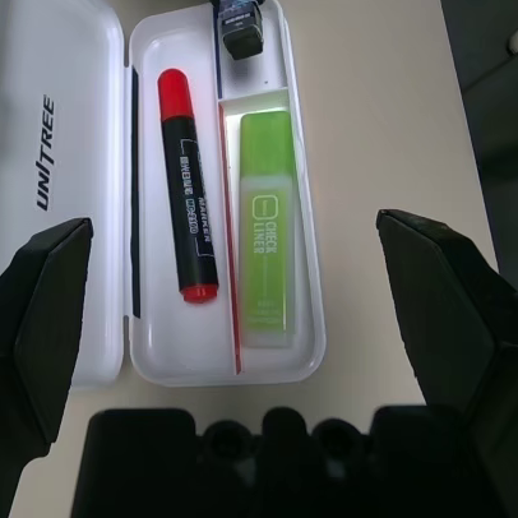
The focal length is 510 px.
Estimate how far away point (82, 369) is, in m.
0.21
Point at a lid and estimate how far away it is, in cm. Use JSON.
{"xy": [45, 153], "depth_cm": 21.6}
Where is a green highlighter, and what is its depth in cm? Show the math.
Position in the image: (266, 157)
Opposite edges: (266, 112), (266, 347)
Size in the image = 347 − 112 = 235 px
Actual size ≈ 11.0 cm
Depth = focal length × actual size ÷ size in the image = 510 × 11.0 ÷ 235 = 23.9 cm
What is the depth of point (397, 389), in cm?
20.4
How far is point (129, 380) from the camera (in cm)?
23.1
